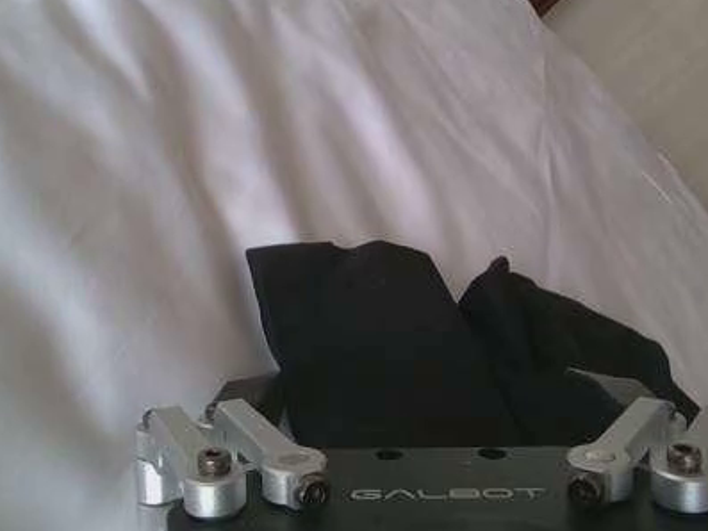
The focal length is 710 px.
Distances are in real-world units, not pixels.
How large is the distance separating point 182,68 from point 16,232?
0.424ft

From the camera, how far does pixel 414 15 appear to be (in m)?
0.644

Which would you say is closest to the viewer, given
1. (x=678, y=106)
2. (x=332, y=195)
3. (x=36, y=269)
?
(x=36, y=269)

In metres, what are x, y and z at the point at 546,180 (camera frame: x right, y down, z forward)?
(0.149, -0.066, 0.533)

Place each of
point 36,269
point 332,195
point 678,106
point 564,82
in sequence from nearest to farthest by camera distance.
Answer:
point 36,269, point 332,195, point 564,82, point 678,106

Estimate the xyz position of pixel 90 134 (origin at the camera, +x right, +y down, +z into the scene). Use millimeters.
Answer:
(-80, -40, 214)

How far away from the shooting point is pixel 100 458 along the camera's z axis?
161mm

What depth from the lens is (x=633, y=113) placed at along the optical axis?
3.286 m

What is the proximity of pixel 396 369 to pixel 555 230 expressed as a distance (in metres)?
0.255

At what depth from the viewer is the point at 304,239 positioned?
0.881 feet

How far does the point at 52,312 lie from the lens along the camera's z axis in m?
0.173

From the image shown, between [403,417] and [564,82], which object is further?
[564,82]

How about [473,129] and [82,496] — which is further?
[473,129]

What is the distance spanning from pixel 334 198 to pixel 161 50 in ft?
0.305

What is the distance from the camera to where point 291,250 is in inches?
9.59

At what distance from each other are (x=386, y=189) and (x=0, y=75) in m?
0.189

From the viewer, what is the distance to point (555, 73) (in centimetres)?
91.9

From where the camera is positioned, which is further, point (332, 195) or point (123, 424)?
point (332, 195)

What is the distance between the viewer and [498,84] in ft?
2.123

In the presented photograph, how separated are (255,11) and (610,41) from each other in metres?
3.179

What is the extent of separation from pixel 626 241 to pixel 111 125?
0.524 m

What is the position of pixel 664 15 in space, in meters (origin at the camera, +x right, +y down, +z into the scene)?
(1.408, -1.137, 3.053)

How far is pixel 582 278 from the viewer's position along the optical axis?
0.432 m
